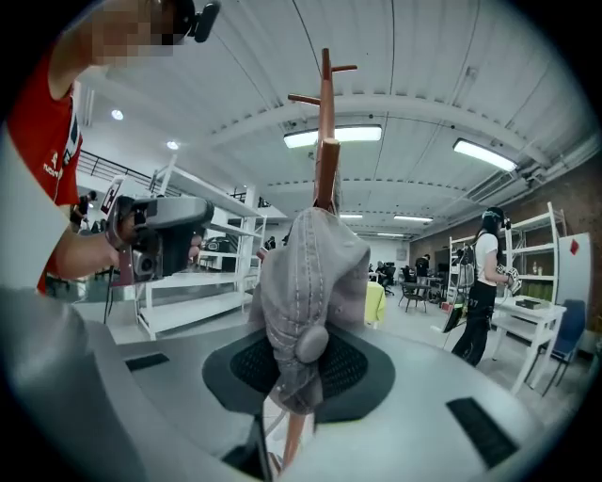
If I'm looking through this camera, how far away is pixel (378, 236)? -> 5.04 m
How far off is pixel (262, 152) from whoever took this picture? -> 2.24 m
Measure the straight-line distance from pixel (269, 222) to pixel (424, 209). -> 5.16 m
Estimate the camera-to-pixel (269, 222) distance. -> 5.02 m
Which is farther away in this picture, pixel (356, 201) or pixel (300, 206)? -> pixel (300, 206)
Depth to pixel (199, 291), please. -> 2.39 m
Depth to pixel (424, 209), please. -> 3.46 m
